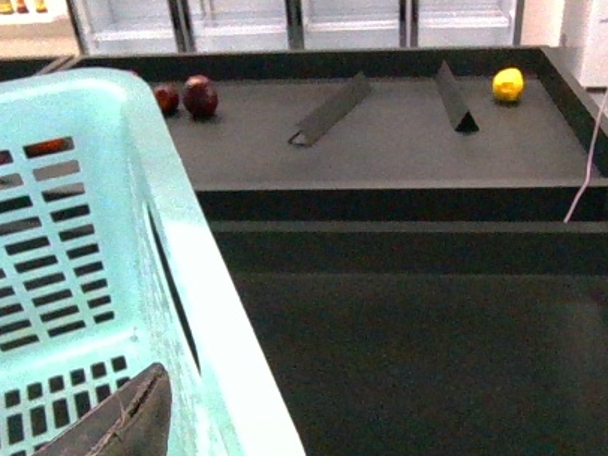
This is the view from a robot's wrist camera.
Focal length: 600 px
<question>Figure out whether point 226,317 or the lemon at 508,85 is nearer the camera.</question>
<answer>point 226,317</answer>
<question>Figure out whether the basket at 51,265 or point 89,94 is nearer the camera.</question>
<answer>point 89,94</answer>
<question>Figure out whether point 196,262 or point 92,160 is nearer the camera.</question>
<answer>point 196,262</answer>
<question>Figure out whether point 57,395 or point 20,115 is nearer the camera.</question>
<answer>point 20,115</answer>
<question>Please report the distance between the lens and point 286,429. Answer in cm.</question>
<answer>17.6</answer>
